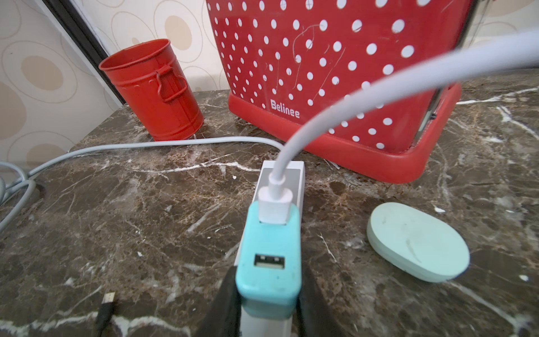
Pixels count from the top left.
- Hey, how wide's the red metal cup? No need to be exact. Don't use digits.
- Three inches
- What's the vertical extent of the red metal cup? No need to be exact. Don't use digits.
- Five inches
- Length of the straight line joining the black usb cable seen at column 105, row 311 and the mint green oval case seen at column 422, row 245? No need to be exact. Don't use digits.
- Ten inches
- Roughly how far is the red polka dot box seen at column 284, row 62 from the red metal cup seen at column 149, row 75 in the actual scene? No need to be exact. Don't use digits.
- Seven inches
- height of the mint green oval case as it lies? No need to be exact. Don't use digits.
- One inch
